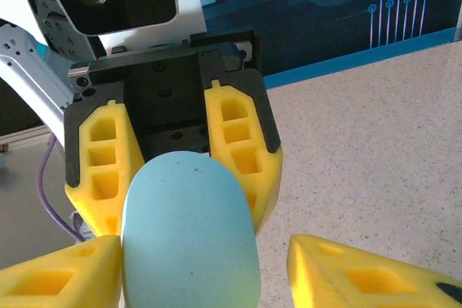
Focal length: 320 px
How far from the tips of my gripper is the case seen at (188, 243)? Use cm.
The fingertips are 1 centimetre from the case seen at (188, 243).
